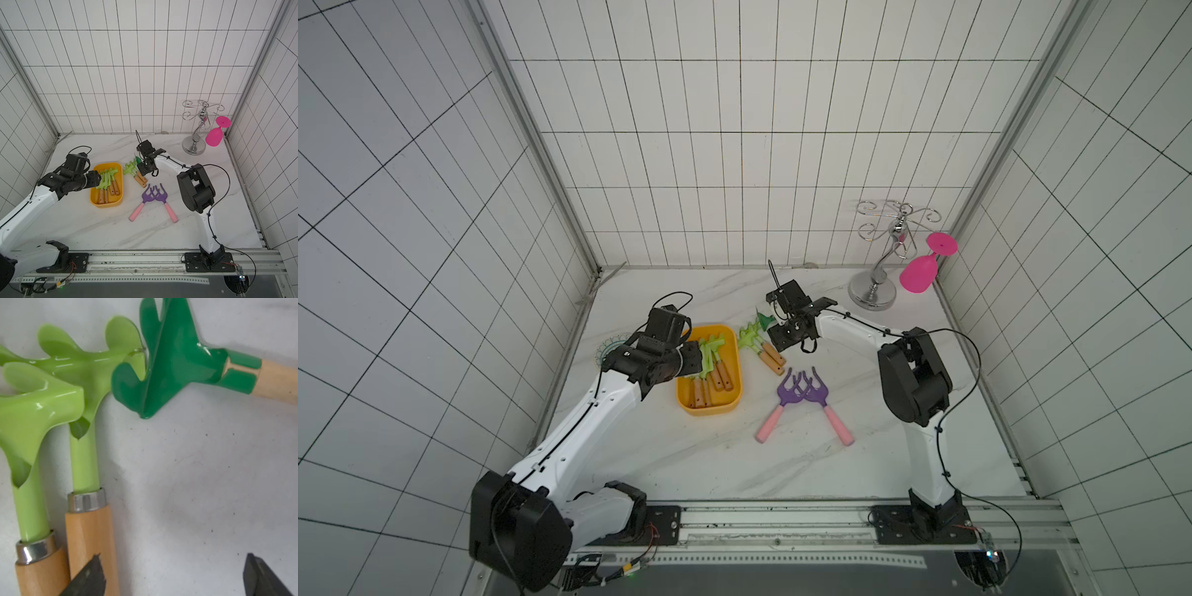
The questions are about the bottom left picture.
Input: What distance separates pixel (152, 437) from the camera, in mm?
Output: 129
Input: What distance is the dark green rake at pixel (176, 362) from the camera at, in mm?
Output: 119
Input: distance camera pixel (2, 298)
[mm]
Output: 134
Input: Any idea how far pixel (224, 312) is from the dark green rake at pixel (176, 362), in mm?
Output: 42
